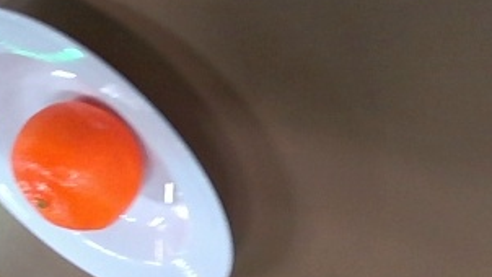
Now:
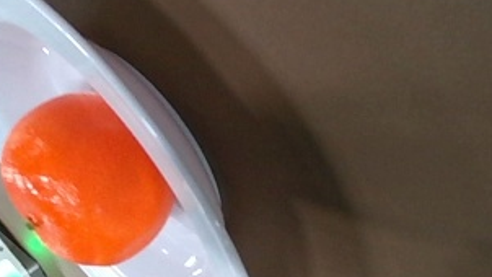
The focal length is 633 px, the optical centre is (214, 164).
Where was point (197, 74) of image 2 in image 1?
[177, 90]
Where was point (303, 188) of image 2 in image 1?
[253, 162]
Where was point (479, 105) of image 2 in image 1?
[373, 113]
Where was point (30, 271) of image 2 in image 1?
out of view
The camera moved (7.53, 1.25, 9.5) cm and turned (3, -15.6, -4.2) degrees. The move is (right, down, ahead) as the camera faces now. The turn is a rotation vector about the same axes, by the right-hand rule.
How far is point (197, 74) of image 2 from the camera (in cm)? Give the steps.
Same point in image 1: (177, 90)
Lens distortion: small
Corrected for the turn = (177, 90) rotated by (-3, 15.6, 4.2) degrees = (356, 126)
Disparity in x = 356 - 197 = 159 px
Pixels from centre = 356 - 214 = 142 px
Depth = (focal length * move right - pixels from centre * move ahead) / disparity = (633 * 7.53 - 142 * 9.5) / 159 = (4766.49 - 1349) / 159 = 3417.49 / 159 = 21.5 cm
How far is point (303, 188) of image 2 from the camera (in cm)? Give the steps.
Same point in image 1: (253, 162)
Lens distortion: small
Corrected for the turn = (253, 162) rotated by (-3, 15.6, 4.2) degrees = (432, 206)
Disparity in x = 432 - 303 = 129 px
Pixels from centre = 432 - 214 = 218 px
Depth = (focal length * move right - pixels from centre * move ahead) / disparity = (633 * 7.53 - 218 * 9.5) / 129 = (4766.49 - 2071) / 129 = 2695.49 / 129 = 20.9 cm
